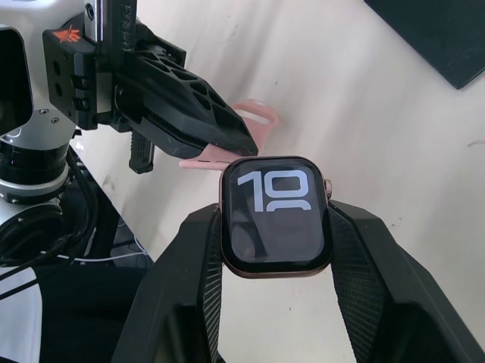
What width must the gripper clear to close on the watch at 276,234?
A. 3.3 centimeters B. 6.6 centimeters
A
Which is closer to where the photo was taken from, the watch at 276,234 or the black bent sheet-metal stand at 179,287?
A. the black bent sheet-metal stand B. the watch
A
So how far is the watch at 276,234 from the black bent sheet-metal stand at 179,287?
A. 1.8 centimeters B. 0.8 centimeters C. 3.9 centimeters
C
